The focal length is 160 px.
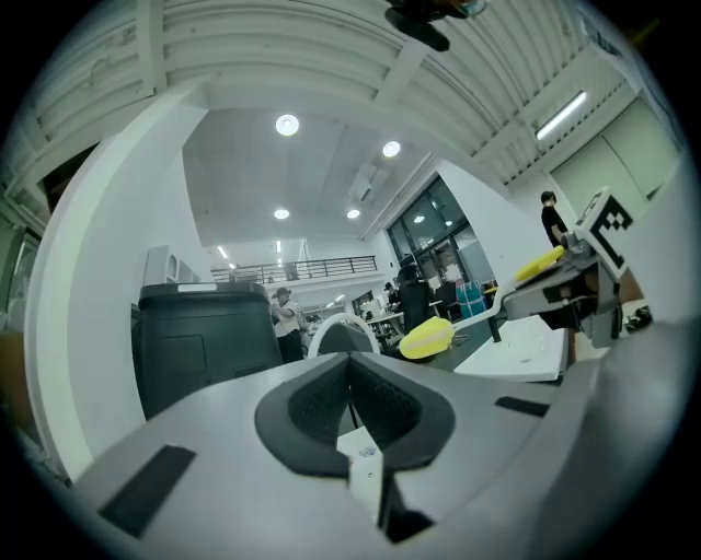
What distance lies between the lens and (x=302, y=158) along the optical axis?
3904 mm

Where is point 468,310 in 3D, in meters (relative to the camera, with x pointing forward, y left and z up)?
(3.206, -2.700, -0.807)

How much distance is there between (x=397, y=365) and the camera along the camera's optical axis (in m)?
0.085

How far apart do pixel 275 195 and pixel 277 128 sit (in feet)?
7.152

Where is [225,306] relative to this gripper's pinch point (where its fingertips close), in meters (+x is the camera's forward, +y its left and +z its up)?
(0.395, 0.449, -0.063)

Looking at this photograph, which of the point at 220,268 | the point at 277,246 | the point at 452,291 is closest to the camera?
the point at 452,291

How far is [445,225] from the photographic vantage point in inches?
199.82

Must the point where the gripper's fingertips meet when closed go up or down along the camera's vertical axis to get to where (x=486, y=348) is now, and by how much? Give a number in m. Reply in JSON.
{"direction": "down", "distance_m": 0.310}

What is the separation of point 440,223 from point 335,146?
4213mm

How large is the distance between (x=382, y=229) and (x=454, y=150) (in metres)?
6.035

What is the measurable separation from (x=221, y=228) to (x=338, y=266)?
15.589ft

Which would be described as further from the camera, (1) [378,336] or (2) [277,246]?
(2) [277,246]

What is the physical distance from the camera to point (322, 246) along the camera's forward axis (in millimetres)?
6986

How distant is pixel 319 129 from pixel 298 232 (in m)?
3.954

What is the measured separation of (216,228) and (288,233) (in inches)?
106.46

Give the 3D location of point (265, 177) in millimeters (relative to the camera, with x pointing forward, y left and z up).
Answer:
(4053, 2377, 2786)

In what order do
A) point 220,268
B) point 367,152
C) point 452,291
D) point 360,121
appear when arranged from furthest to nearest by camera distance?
point 220,268 → point 367,152 → point 452,291 → point 360,121

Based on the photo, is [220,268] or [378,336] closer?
[378,336]

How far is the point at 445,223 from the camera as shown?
507.3 centimetres

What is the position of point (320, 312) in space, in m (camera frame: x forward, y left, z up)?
(6.320, 1.103, -1.488)

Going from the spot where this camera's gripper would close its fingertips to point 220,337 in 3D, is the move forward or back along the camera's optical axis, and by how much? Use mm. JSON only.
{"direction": "forward", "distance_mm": 346}

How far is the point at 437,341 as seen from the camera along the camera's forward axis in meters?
0.205

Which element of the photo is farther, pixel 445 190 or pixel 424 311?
pixel 445 190

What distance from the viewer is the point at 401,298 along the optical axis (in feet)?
4.367

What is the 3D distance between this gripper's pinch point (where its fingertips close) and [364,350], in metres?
0.868

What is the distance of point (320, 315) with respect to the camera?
626.4 cm

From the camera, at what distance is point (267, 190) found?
14.618 ft
